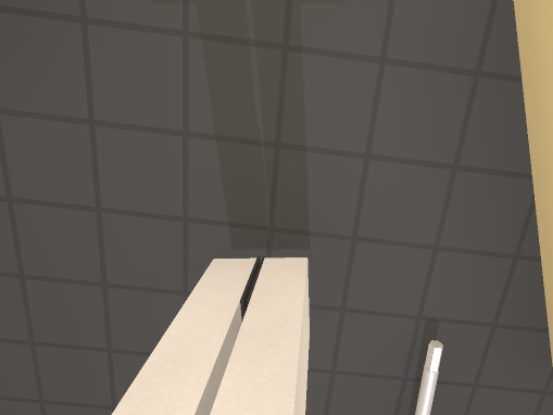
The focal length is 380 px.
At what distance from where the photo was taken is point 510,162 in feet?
0.358

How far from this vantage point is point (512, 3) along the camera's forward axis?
9.6 cm

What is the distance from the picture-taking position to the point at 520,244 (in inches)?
4.60

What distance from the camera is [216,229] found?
0.129 metres

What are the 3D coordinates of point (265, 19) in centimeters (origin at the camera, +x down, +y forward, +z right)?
(-5.1, 10.6, -0.2)

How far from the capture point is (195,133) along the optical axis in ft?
0.391

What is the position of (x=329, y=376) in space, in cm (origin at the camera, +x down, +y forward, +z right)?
(6.4, 14.3, 2.1)

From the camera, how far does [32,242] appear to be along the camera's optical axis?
5.45 inches

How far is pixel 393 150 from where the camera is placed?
0.113 m

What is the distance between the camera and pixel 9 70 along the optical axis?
0.121m

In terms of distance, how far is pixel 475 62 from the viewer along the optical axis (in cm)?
10.2
